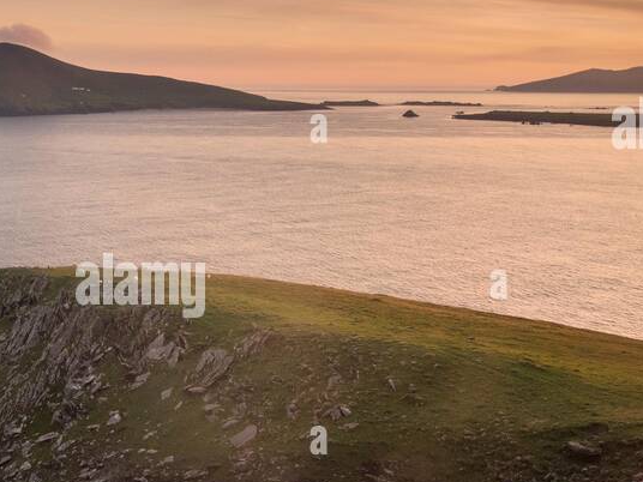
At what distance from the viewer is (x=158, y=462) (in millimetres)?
37291

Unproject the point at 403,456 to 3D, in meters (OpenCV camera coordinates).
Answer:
(3.42, 9.23, 35.96)

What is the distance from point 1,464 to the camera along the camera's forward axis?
41795mm

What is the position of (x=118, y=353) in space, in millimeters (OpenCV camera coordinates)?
(-12009, 6639, 47746)

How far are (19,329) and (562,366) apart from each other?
33229mm

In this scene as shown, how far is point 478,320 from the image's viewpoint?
58.9 m

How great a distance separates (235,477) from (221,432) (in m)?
3.82

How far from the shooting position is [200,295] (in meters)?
52.8

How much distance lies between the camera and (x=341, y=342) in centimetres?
4526

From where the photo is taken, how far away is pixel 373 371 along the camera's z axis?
42.7 meters

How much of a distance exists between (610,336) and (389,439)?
27.3 meters

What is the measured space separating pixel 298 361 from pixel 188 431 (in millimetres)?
7222

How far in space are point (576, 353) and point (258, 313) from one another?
18.3 m

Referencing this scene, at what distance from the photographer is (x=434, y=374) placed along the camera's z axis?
141ft

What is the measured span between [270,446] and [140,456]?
639cm

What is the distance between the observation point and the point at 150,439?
130 feet

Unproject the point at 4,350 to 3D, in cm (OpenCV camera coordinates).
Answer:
(-2121, 727, 5252)

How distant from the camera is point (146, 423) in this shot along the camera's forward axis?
4116cm
